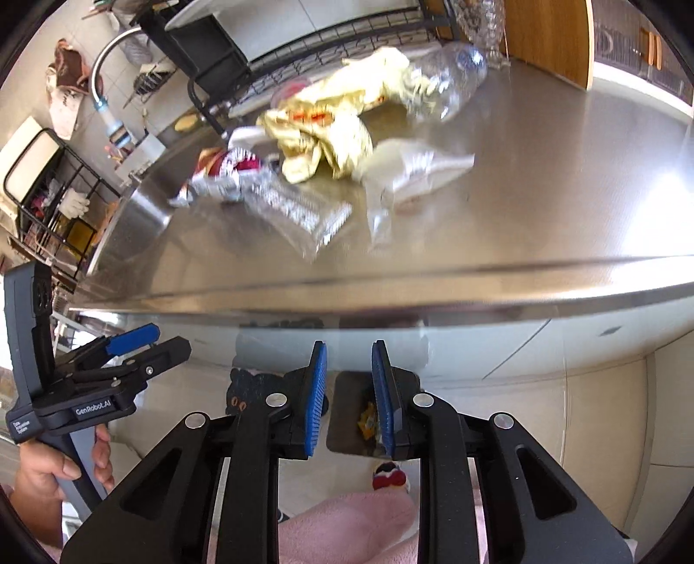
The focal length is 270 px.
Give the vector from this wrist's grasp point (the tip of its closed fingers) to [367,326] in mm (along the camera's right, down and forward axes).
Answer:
(12, -11, 35)

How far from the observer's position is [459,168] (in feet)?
0.471

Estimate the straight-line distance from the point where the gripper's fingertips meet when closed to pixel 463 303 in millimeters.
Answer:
67

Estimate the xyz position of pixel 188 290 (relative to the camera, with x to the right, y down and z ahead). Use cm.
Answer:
(-15.0, 0.5, 22.3)

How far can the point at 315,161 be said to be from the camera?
0.208 meters

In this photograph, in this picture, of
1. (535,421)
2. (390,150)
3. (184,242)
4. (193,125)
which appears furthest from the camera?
(535,421)

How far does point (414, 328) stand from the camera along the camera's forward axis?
0.158 metres

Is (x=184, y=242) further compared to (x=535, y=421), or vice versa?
(x=535, y=421)

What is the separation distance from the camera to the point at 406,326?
6.22 inches

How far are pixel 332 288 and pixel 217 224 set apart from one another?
16.8 cm

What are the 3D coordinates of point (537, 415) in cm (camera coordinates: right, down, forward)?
(62.7, 43.0, 63.1)

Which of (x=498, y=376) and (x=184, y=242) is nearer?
(x=184, y=242)

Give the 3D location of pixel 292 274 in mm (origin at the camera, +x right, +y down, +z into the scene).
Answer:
(-37, -7, 181)

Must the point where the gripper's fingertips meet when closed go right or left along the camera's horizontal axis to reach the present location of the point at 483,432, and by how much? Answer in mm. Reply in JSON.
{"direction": "right", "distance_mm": 40}

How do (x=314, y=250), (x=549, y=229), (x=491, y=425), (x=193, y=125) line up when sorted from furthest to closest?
1. (x=193, y=125)
2. (x=314, y=250)
3. (x=549, y=229)
4. (x=491, y=425)

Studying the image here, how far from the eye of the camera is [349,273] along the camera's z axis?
16.4cm

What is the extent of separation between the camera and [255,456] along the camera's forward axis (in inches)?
2.06

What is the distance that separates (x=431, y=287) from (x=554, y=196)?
0.367ft

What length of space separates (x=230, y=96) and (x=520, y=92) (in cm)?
50.3

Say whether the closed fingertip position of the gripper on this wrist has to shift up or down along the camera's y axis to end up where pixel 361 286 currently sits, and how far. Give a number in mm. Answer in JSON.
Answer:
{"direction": "up", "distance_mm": 35}

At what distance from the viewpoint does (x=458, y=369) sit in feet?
1.682

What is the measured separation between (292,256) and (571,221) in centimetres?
19.5

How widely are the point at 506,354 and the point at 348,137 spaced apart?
377 millimetres

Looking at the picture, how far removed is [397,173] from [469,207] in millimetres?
53

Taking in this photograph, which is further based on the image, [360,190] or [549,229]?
[360,190]

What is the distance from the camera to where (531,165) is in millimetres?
149

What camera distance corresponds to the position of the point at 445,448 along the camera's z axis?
54 mm
